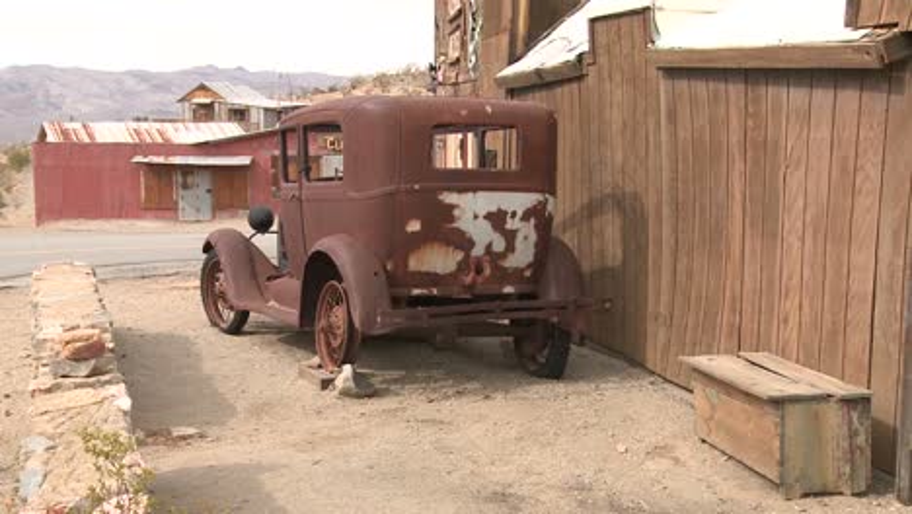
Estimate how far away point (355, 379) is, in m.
7.176
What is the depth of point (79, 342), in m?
6.125
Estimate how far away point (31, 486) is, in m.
4.109
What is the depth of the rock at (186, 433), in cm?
624.6
